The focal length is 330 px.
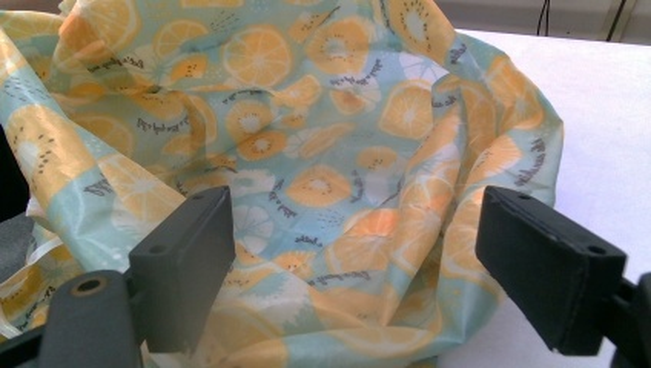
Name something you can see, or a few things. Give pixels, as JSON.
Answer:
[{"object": "fabric", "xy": [307, 154]}]

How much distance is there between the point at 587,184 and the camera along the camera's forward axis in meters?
0.215

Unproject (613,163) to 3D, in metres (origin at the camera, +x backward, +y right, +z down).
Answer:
(-0.226, 0.197, -0.014)

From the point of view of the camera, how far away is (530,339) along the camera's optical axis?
149 millimetres

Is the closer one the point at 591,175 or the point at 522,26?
the point at 591,175

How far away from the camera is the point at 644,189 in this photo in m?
0.205

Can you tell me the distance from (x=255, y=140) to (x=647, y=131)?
290 millimetres

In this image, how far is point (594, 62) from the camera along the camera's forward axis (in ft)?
1.117

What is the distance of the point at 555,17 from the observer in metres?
1.251

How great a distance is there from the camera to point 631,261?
0.171 meters

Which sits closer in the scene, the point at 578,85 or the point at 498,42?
the point at 578,85

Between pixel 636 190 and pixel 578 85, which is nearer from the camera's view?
pixel 636 190

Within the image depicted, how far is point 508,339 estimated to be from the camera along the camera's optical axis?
15.1 cm

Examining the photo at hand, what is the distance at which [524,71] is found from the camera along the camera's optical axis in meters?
0.349

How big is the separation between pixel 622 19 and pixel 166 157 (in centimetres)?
157.7

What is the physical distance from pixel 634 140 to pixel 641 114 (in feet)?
0.137

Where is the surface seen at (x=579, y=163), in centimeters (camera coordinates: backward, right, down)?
(-23.1, 17.7, -1.4)
